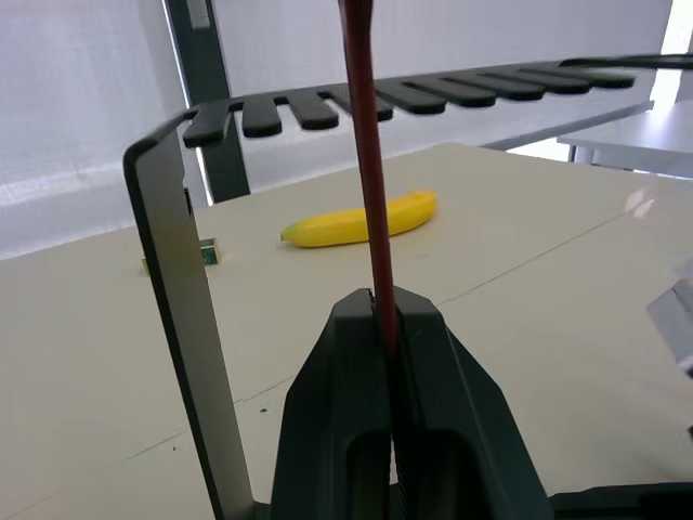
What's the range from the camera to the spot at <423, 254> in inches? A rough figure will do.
Around 16in.
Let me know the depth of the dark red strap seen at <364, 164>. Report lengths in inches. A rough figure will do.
Around 3in.
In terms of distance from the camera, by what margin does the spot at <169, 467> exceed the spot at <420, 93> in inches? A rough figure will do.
Around 6in.
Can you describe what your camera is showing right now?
Black gripper fingers hold a thin dark red strip upright in front of a pale table with a yellow banana on it, with a black slotted piece across the view and a whitish translucent panel behind.
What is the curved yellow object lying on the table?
It looks like a banana.
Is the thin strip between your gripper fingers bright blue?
No, the thin strip between my gripper fingers is dark red.
